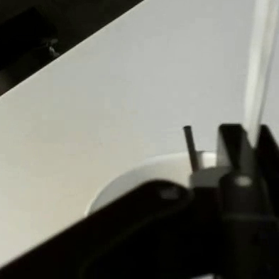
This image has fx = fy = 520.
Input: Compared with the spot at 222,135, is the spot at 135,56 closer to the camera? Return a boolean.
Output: false
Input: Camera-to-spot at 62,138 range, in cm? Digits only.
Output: 32.4
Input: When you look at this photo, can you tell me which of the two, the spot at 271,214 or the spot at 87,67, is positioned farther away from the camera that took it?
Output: spot at 87,67
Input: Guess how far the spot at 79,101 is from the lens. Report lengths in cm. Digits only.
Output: 32.8
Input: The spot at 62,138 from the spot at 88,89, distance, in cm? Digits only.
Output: 3.5
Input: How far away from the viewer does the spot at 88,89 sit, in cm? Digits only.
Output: 33.0
